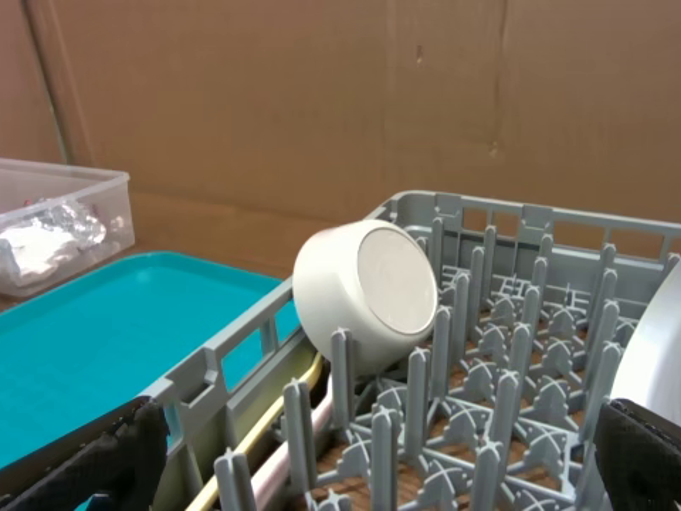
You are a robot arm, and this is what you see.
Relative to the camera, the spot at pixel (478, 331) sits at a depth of 41.3 cm.
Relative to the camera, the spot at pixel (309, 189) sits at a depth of 72.8 cm.
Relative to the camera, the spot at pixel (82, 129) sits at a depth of 96.6 cm.
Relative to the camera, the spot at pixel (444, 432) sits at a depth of 30.3 cm.
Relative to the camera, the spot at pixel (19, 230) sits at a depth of 50.6 cm.
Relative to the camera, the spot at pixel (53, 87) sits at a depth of 96.3 cm.
